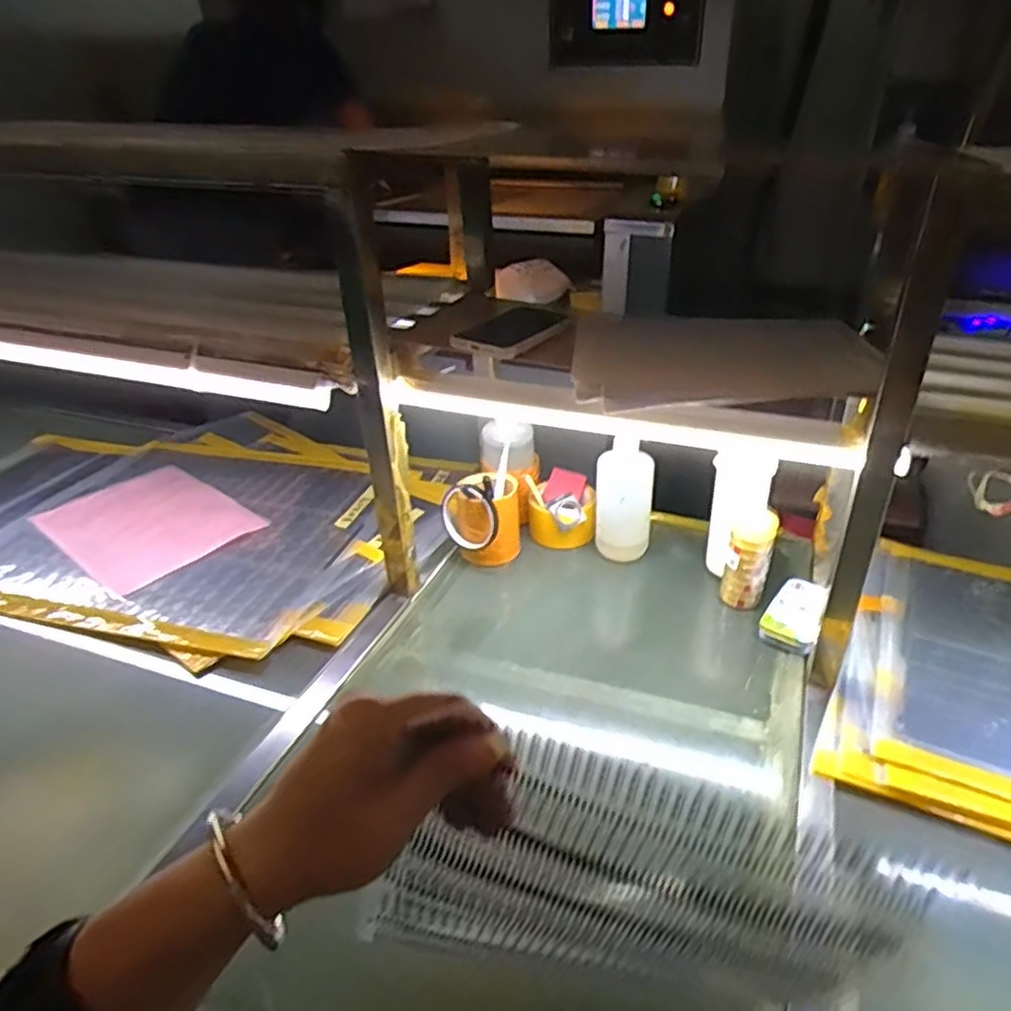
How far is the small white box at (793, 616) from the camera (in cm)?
83.6
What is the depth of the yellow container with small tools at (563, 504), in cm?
98.5
